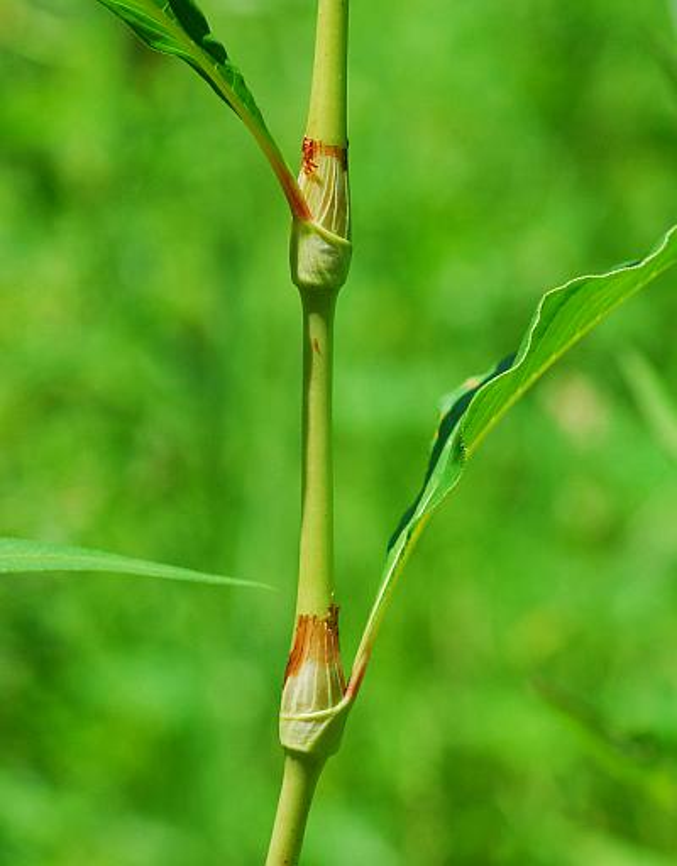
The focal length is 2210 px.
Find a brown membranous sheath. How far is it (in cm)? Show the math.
Pixel: (312, 680)
Endpoints: (300, 750), (332, 604)
Apparent span = sqrt((332 - 300)^2 + (750 - 604)^2) = 149 px
Real span: about 1.9 cm
Distance = focal length * real span / apparent span = 2210 * 1.9 / 149 = 28.2 cm
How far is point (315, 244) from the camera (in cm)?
28.2
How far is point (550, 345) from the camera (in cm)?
29.6
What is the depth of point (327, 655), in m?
0.281
